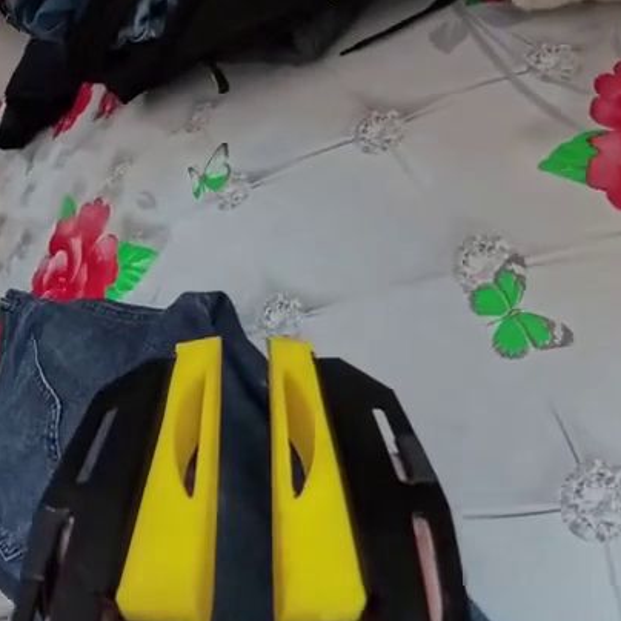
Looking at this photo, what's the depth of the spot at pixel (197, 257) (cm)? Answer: That's 36.5 centimetres.
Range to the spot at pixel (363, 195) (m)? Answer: 0.303 metres.
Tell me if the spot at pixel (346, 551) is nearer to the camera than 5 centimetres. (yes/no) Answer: No.
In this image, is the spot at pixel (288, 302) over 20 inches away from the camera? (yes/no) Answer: No.
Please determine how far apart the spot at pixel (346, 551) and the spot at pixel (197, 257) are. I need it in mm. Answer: About 329 millimetres apart.
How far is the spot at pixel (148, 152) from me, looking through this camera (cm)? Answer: Approximately 45.9 centimetres.
